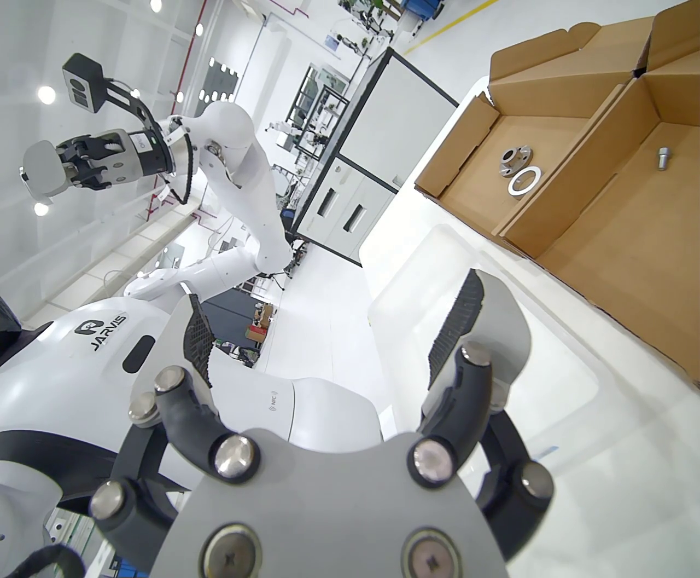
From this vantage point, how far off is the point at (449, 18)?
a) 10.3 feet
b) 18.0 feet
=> a
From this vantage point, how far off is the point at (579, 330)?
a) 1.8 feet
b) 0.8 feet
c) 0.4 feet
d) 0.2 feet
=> b
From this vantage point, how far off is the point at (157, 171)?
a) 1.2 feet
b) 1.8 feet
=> a
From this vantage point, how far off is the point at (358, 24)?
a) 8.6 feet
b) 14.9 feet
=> b
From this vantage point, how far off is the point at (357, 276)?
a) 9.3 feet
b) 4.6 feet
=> a
